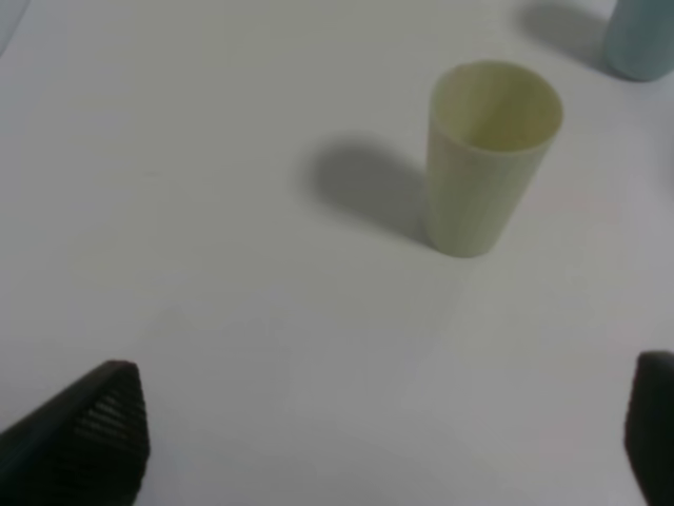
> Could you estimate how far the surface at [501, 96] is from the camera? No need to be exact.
~33 centimeters.
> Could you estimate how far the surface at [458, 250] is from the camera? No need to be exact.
~37 centimeters.
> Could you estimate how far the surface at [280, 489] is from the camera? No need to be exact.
~29 centimeters.
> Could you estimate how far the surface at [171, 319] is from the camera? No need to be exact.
~34 centimeters.
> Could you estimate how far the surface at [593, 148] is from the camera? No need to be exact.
~44 centimeters.
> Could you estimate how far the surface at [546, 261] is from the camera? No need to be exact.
~38 centimeters.
